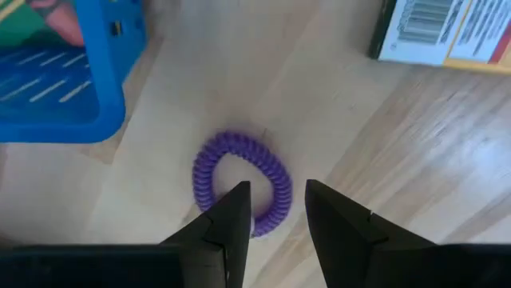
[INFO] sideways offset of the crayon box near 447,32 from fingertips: Right by 5 centimeters
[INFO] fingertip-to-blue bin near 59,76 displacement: Left by 7 centimeters / up by 5 centimeters / back by 1 centimeter
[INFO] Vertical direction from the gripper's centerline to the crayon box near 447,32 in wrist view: Up
